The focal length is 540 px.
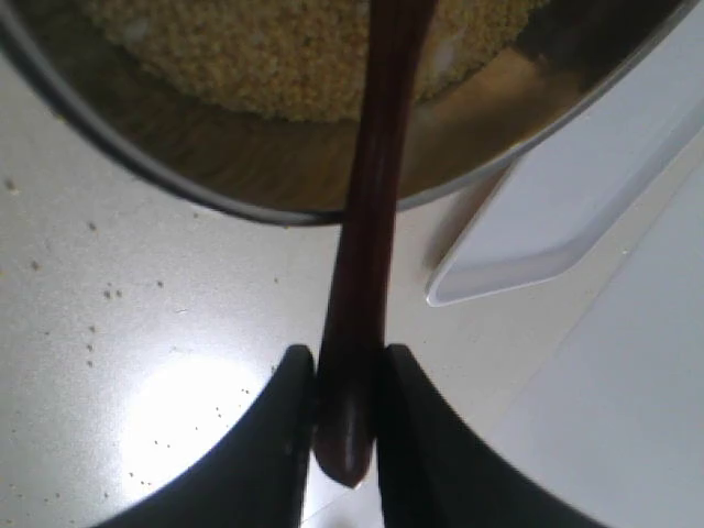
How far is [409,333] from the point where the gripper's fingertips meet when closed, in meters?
0.25

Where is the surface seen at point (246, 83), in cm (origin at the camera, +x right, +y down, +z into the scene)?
(-1.8, -2.7, 9.4)

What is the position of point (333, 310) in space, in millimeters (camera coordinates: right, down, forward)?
(-3, 14, 106)

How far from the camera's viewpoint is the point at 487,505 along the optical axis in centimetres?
6.4

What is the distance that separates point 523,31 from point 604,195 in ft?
0.96

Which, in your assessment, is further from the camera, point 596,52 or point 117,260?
point 117,260

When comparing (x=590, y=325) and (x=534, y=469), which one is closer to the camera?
(x=590, y=325)

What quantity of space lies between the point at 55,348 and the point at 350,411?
0.406 ft

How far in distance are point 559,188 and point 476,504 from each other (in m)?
0.29

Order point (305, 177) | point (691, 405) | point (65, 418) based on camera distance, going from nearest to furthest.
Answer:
point (305, 177) → point (65, 418) → point (691, 405)

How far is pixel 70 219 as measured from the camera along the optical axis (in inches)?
5.86

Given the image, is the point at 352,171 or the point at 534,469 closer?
the point at 352,171

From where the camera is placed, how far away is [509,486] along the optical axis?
69mm

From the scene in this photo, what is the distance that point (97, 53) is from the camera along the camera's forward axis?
0.07 metres

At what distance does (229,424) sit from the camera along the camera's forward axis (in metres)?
0.31

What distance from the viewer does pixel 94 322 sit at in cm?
18.3

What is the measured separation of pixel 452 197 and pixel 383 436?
0.18 metres

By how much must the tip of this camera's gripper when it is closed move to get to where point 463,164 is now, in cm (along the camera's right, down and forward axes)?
(2.6, -4.9, 0.2)

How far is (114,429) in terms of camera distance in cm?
24.0

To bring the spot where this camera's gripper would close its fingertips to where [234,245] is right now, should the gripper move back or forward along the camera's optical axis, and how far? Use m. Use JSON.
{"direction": "forward", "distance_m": 0.076}

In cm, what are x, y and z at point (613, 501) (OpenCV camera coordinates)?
(35.2, 34.8, 73.2)

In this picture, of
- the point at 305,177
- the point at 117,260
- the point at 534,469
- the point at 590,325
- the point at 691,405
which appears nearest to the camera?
the point at 305,177

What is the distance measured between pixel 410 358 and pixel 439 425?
25 millimetres

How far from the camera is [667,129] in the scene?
14.05 inches

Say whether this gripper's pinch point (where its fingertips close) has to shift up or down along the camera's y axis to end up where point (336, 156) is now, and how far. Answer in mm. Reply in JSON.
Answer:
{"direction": "up", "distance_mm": 49}

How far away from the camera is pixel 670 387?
581mm

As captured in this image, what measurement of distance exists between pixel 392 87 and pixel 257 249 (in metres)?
0.12
